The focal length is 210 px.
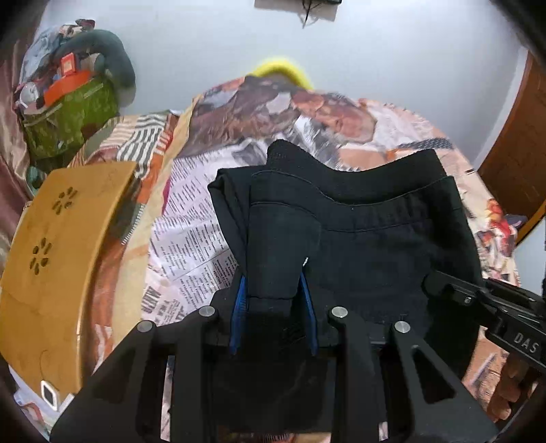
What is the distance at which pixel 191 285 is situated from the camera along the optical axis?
0.216 metres

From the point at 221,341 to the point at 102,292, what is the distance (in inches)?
12.02

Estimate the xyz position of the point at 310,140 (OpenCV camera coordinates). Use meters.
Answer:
(0.065, -0.143, 0.355)

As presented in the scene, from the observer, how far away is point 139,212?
1.282 ft

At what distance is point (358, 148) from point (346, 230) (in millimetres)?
304

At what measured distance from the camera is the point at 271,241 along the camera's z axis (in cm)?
10.1

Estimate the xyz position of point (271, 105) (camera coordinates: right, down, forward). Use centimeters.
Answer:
(-0.5, -21.9, 35.9)

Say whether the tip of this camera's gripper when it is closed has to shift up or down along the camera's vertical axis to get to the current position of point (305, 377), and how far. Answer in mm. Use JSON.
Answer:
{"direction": "down", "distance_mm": 44}

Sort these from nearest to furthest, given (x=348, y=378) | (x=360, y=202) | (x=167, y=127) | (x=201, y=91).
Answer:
(x=348, y=378) → (x=360, y=202) → (x=167, y=127) → (x=201, y=91)

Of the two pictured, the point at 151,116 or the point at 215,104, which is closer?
the point at 215,104

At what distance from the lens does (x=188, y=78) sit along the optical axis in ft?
2.962

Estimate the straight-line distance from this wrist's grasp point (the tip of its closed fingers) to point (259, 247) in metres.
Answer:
0.039

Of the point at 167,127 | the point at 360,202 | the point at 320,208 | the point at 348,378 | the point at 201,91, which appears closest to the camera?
the point at 348,378

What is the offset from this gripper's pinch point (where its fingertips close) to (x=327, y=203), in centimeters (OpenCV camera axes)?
(3.5, -4.6, 0.4)

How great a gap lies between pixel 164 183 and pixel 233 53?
960mm

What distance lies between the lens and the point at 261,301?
10.1 cm

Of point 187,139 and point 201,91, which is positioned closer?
point 187,139

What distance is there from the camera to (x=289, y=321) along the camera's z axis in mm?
96

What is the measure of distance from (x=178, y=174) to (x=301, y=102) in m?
0.285

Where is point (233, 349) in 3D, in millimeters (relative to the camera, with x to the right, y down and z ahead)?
(-14, 45, 62)

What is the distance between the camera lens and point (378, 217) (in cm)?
13.9

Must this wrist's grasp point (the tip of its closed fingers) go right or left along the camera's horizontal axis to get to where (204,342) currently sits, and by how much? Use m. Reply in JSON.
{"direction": "left", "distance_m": 0.023}

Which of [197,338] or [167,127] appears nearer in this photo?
[197,338]

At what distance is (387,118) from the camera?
1.357ft

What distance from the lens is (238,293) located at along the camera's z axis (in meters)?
0.087

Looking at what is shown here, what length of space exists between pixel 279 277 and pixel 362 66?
1.300m

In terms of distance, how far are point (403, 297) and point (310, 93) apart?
463 mm
